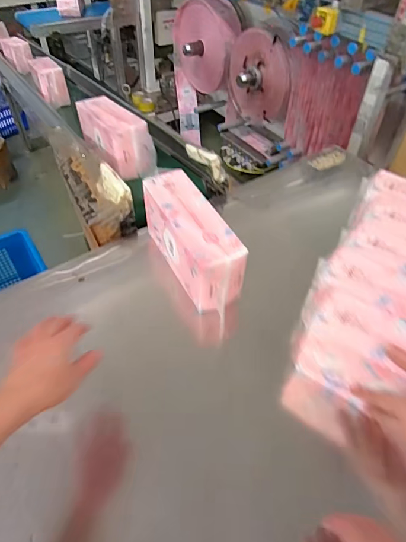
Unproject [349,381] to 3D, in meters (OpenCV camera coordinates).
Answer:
(0.209, 0.156, 0.546)

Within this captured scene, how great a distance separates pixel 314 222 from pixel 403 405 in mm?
440

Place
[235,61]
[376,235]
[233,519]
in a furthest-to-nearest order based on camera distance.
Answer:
[235,61] → [376,235] → [233,519]

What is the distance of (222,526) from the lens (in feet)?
1.761

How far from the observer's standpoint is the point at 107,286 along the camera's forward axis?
0.766 metres

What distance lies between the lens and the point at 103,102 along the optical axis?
3.274ft

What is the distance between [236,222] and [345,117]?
3.454ft

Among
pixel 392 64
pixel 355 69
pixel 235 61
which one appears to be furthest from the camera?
pixel 235 61

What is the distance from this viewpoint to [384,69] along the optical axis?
1.243 meters

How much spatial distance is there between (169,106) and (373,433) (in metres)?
2.469

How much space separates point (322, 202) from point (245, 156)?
1.372 metres

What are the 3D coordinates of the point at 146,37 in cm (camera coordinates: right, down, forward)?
(-37.6, -155.9, 245.7)

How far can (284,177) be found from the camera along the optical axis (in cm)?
96.0

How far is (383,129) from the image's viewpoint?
1767 mm

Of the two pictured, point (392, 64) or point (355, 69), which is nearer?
point (392, 64)

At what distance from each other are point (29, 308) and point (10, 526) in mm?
318

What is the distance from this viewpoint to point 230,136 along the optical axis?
89.07 inches

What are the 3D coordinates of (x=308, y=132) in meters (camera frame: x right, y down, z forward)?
(0.503, -0.662, 1.777)

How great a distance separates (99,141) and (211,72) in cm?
155.2

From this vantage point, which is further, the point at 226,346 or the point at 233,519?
the point at 226,346

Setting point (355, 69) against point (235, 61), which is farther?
point (235, 61)

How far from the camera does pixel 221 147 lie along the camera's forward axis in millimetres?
2253

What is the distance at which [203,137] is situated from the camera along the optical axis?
95.13 inches
